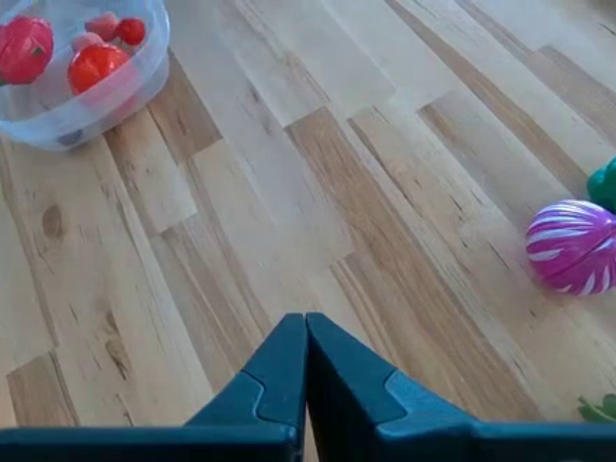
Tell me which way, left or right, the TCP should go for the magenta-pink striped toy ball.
right
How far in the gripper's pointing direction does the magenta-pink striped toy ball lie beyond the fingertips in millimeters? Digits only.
137
